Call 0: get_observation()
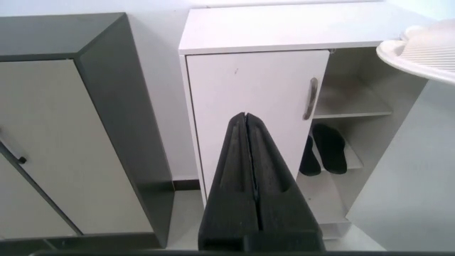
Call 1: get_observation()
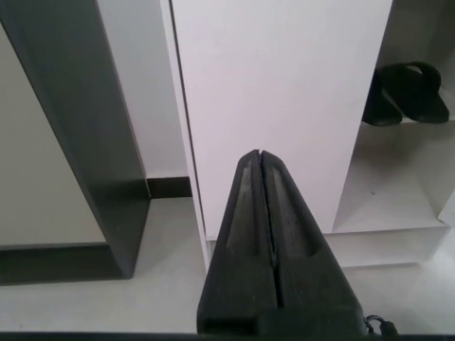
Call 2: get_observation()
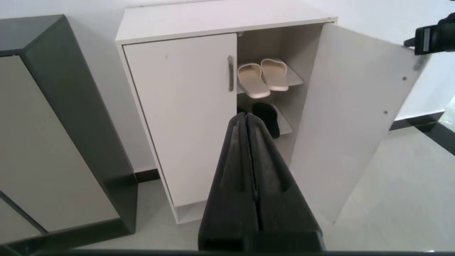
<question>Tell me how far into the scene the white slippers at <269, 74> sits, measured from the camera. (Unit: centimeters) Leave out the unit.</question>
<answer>73.0</answer>
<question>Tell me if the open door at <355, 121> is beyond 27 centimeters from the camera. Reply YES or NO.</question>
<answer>YES.</answer>
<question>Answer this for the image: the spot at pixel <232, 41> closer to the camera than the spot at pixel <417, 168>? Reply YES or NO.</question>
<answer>YES.</answer>
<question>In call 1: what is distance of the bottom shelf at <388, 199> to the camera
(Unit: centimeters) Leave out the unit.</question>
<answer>64.9</answer>
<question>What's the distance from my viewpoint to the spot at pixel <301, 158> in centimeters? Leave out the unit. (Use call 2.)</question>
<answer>88.9</answer>
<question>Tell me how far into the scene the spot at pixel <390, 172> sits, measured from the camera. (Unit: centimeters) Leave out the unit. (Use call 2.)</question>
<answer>114.6</answer>
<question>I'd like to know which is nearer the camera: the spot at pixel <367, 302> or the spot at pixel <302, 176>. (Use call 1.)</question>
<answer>spot at pixel <302, 176></answer>
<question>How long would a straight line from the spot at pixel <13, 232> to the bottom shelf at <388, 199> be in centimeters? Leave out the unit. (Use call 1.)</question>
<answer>74.7</answer>
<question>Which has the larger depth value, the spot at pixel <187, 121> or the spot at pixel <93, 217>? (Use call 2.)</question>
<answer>spot at pixel <93, 217></answer>
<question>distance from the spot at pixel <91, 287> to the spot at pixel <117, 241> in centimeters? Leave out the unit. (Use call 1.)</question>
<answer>15.1</answer>
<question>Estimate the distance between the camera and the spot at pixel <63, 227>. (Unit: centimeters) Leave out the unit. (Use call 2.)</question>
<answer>79.3</answer>
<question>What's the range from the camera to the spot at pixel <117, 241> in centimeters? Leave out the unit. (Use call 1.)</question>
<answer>62.5</answer>
